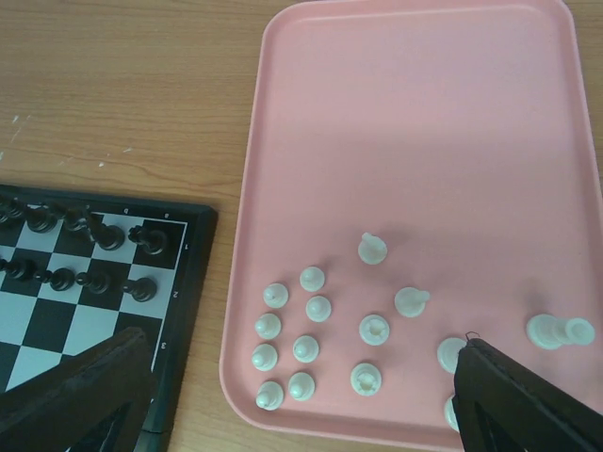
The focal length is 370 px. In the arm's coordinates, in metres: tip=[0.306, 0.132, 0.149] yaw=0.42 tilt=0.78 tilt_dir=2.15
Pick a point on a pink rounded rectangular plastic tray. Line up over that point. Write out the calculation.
Pink rounded rectangular plastic tray: at (424, 123)
Going straight down, the gripper lands at: (341, 350)
Gap right in the image ≈ 0.061 m
Gap up in the image ≈ 0.152 m
Image right, in the arm's axes = (cos(yaw), sin(yaw)) = (cos(0.42), sin(0.42)) = (0.913, 0.408)
Image up, in the arm's axes = (-sin(yaw), cos(yaw)) = (-0.408, 0.913)
Move = gap right × image right + gap up × image up = 0.061 × (0.913, 0.408) + 0.152 × (-0.408, 0.913) = (-0.006, 0.164) m
Target = tip + move = (0.306, 0.132) + (-0.006, 0.164) = (0.300, 0.296) m
Length of the move = √((-0.006)² + 0.164²) = 0.164 m
Lined up already (within 0.02 m)? 0.164 ≥ 0.02, so no
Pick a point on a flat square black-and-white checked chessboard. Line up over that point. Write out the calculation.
Flat square black-and-white checked chessboard: at (95, 325)
Going straight down, the gripper lands at: (341, 350)
Gap right in the image ≈ -0.159 m
Gap up in the image ≈ 0.013 m
Image right, in the arm's axes = (cos(yaw), sin(yaw)) = (cos(0.42), sin(0.42)) = (0.913, 0.408)
Image up, in the arm's axes = (-sin(yaw), cos(yaw)) = (-0.408, 0.913)
Move = gap right × image right + gap up × image up = -0.159 × (0.913, 0.408) + 0.013 × (-0.408, 0.913) = (-0.150, -0.053) m
Target = tip + move = (0.306, 0.132) + (-0.150, -0.053) = (0.156, 0.079) m
Length of the move = √((-0.150)² + (-0.053)²) = 0.159 m
Lined up already (within 0.02 m)? 0.159 ≥ 0.02, so no
